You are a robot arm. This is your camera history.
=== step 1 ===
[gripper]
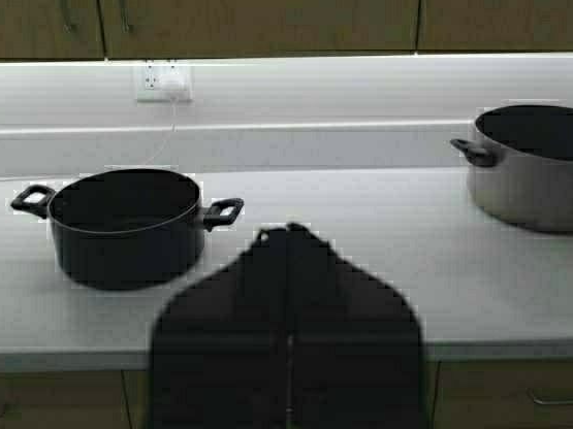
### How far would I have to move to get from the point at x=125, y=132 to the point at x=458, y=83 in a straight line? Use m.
0.614

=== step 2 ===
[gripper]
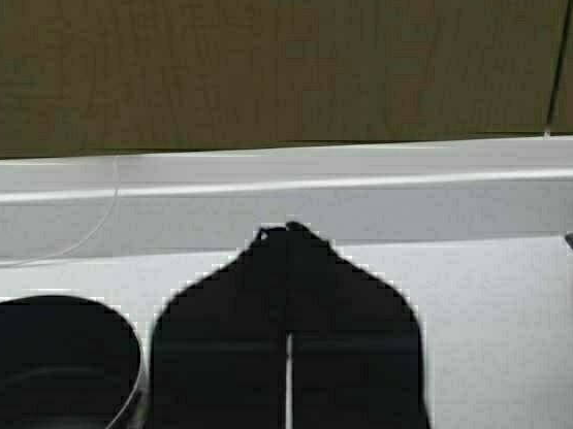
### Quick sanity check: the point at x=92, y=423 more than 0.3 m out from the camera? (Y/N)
Y

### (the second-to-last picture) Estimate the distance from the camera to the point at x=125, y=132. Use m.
1.228

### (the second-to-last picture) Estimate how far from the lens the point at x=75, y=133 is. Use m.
1.234

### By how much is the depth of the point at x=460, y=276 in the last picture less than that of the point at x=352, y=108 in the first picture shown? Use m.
0.438

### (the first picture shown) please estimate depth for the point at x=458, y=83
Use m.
1.171

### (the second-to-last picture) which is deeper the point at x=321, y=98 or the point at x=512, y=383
point at x=321, y=98

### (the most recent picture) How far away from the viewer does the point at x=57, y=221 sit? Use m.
0.804

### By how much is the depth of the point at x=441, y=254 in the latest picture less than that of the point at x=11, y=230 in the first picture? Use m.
0.255

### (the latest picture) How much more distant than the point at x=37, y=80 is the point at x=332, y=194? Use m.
0.397

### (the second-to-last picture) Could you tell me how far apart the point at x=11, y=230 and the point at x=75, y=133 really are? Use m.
0.255

